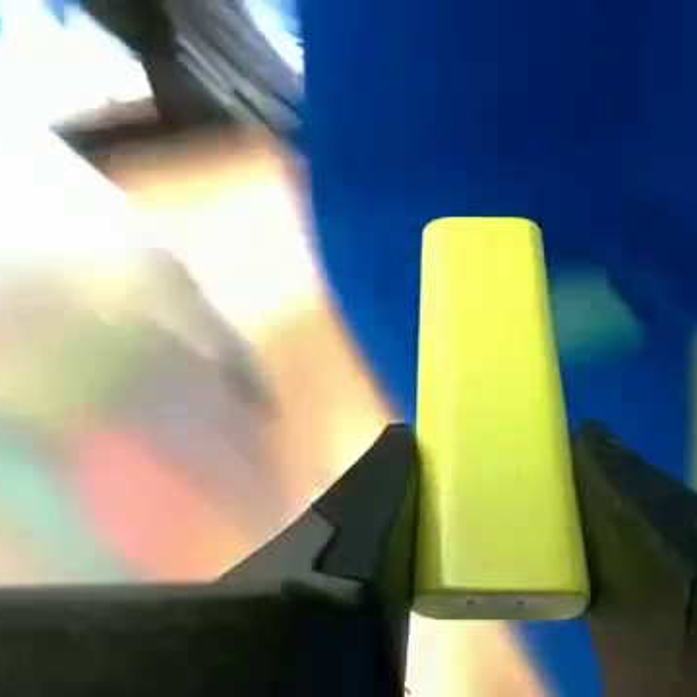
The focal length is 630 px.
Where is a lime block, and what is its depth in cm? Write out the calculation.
Location: (483, 405)
Endpoints: (417, 418), (564, 418)
Apparent size = 564 - 417 = 147 px
Actual size: about 2.3 cm
Depth = focal length * actual size / apparent size = 630 * 2.3 / 147 = 9.9 cm
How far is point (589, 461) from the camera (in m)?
0.089
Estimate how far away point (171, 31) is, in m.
0.434
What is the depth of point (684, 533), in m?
0.067
